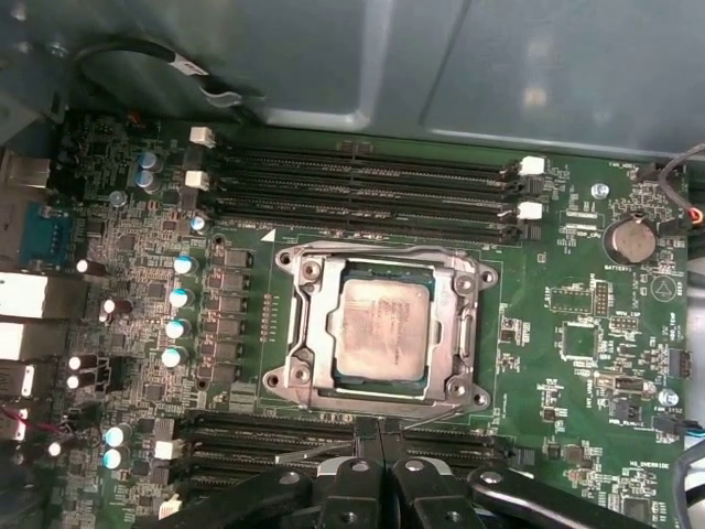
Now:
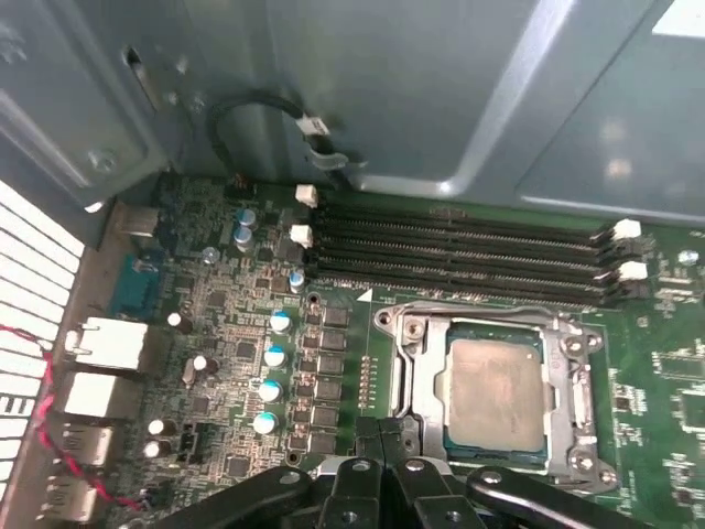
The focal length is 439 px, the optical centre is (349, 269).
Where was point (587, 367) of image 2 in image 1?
[475, 304]
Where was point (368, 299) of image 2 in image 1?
[271, 239]
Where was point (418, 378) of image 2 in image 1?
[312, 316]
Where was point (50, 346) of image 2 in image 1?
out of view
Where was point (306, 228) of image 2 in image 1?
[199, 174]
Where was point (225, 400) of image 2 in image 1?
[140, 336]
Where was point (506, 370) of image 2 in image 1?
[395, 308]
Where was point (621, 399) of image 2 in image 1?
[507, 331]
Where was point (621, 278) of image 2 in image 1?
[518, 217]
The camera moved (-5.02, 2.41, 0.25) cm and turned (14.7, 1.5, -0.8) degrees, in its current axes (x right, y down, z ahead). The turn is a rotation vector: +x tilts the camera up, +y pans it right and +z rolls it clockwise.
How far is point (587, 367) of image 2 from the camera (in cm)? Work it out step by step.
In image 1: (475, 304)
Lens distortion: small
Corrected for the turn = (475, 304) rotated by (-14.7, -1.5, 0.8) degrees = (468, 423)
Shift in x = 468 - 587 = -119 px
Pixels from centre = 468 - 349 = 119 px
Depth = (focal length * move right - pixels from centre * move ahead) / shift = (439 * (-5.02) - 119 * 0.25) / (-119) = (-2203.78 - 29.75) / (-119) = -2233.53 / (-119) = 18.8 cm
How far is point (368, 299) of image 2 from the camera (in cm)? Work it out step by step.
In image 1: (271, 239)
Lens distortion: small
Corrected for the turn = (271, 239) rotated by (-14.7, -1.5, 0.8) degrees = (257, 352)
Shift in x = 257 - 368 = -111 px
Pixels from centre = 257 - 349 = -92 px
Depth = (focal length * move right - pixels from centre * move ahead) / shift = (439 * (-5.02) - (-92) * 0.25) / (-111) = (-2203.78 - (-23)) / (-111) = -2180.78 / (-111) = 19.6 cm
